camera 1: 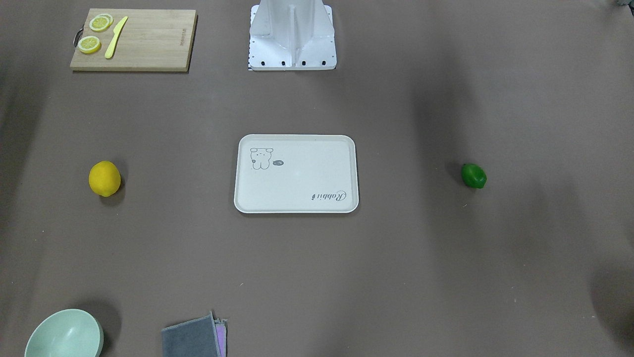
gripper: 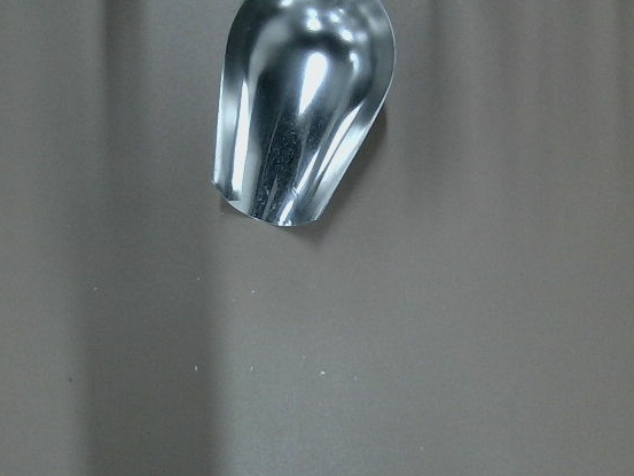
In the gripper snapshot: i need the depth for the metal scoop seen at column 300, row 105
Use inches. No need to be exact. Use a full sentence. Looking through the camera, the metal scoop seen at column 300, row 105 is about 12 inches away.
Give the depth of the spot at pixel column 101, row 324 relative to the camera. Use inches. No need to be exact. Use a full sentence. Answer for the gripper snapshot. The z-distance from the camera to the spot at pixel column 101, row 324 is 13 inches.
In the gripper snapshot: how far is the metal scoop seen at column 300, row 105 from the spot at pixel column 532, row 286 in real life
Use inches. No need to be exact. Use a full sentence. The vector from the spot at pixel column 532, row 286 to the metal scoop seen at column 300, row 105 has a length of 7 inches.
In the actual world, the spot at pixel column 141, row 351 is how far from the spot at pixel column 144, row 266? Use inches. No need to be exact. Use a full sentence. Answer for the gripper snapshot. The Euclidean distance from the spot at pixel column 141, row 351 to the spot at pixel column 144, row 266 measures 2 inches.
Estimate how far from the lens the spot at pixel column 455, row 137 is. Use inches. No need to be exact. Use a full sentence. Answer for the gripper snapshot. Measured from the camera, the spot at pixel column 455, row 137 is 13 inches away.
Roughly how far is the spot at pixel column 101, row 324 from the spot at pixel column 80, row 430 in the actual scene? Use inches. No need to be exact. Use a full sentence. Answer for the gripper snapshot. The distance of the spot at pixel column 101, row 324 from the spot at pixel column 80, row 430 is about 3 inches.
